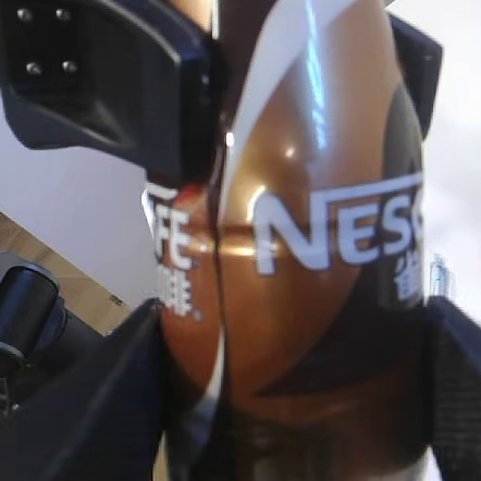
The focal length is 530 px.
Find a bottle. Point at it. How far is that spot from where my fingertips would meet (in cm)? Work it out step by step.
Where the fingertips would meet: at (291, 311), depth: about 12.1 cm
Bottle: at (288, 253), depth: about 8.6 cm
Ahead = object depth - fingertip depth = 8.6 - 12.1 = -3.5 cm
Right of the fingertips: about 0.0 cm
Down from the fingertips: about -1.7 cm
Total distance = sqrt(ahead^2 + right^2 + down^2) = sqrt((-3.5)^2 + 0.0^2 + (-1.7)^2) = 3.9 cm
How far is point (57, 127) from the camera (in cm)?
11.7
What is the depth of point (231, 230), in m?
0.086
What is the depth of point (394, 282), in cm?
9.4
